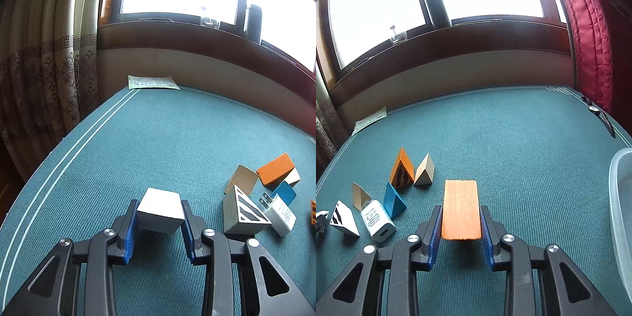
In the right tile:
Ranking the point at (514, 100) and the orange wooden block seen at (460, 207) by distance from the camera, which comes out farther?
I'd go with the point at (514, 100).

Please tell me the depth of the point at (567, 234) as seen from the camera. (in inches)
Close to 4.3 in.

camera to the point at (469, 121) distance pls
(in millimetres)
The depth is 286 mm.

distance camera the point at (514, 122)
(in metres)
Roughly 0.261 m.

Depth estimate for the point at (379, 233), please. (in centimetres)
Close to 12.0 cm.

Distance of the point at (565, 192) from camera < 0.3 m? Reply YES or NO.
YES

